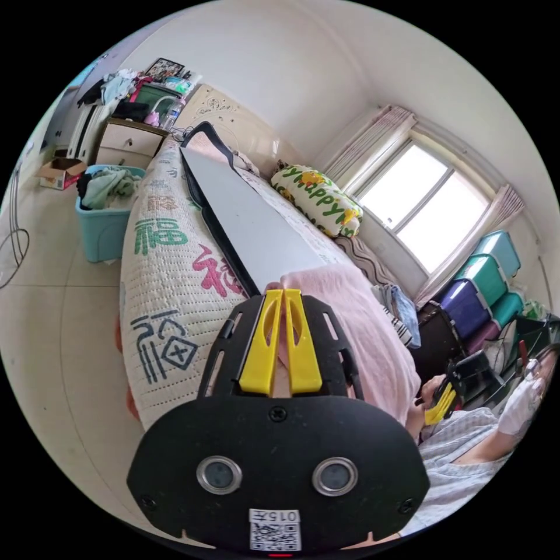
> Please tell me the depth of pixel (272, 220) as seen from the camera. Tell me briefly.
Seen from the camera, pixel (272, 220) lies at a depth of 75.2 cm.
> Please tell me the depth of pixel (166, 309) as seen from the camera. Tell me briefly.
Seen from the camera, pixel (166, 309) lies at a depth of 19.3 cm.
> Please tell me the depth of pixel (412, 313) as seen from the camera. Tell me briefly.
Seen from the camera, pixel (412, 313) lies at a depth of 117.5 cm.
